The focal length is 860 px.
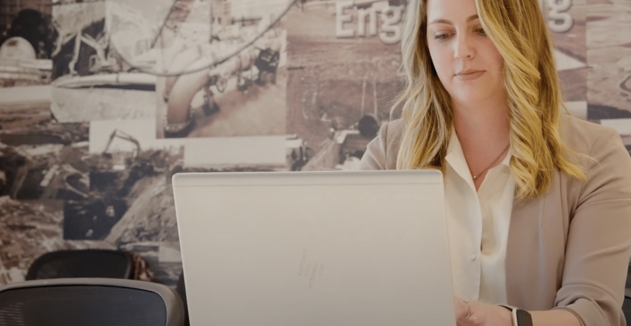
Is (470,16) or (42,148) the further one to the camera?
(42,148)

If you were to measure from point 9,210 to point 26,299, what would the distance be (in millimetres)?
3114

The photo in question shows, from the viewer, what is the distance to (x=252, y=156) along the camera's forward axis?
14.6 ft

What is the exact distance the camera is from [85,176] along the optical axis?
4.81 m

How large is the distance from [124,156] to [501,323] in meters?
3.61

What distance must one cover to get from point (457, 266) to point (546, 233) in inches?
7.9

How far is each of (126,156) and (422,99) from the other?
9.65 feet

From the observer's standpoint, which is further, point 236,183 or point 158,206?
point 158,206

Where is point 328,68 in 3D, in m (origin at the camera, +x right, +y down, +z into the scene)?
(0.07, -0.48, 4.31)

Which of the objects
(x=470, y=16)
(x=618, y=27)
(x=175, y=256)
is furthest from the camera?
(x=175, y=256)

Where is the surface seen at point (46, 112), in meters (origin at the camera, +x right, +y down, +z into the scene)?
(-1.52, -0.29, 4.92)

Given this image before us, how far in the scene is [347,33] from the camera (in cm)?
429

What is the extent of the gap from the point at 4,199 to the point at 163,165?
1.06 m

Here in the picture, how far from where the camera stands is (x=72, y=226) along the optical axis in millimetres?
4822

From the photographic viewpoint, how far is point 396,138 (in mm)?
2131

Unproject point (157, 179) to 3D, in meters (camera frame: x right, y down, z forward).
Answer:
(-0.84, 0.09, 4.64)

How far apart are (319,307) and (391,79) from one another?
10.0 feet

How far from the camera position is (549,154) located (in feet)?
5.99

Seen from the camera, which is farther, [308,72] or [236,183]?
[308,72]

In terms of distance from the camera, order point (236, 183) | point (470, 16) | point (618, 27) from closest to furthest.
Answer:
point (236, 183)
point (470, 16)
point (618, 27)

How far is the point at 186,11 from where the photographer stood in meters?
4.64

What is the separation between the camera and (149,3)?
15.5 feet

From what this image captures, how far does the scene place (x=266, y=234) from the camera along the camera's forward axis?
123cm
